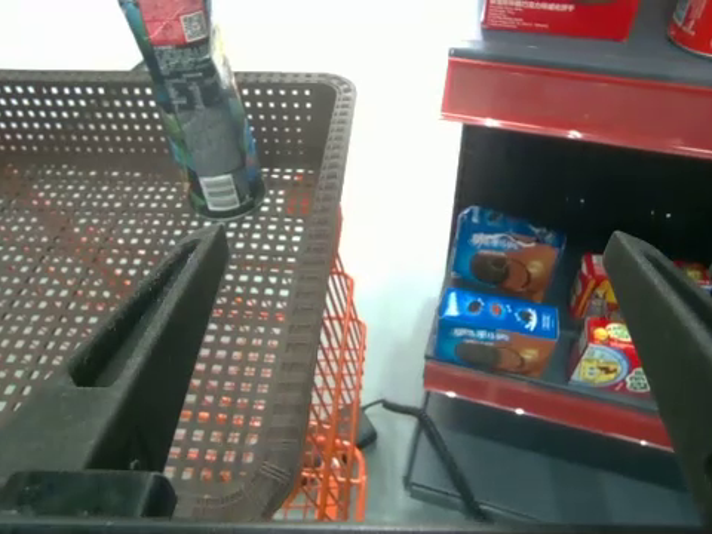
Where along the depth axis is the basket at (51, 267), counting from the camera? Use cm. Just the number. Answer: 39.4
Depth estimate for the surface at (656, 367), please. Use cm. Just the number. Answer: 10.2
Along the viewing direction, how far away is the surface at (592, 106)? Use cm. Just the number. Answer: 30.1
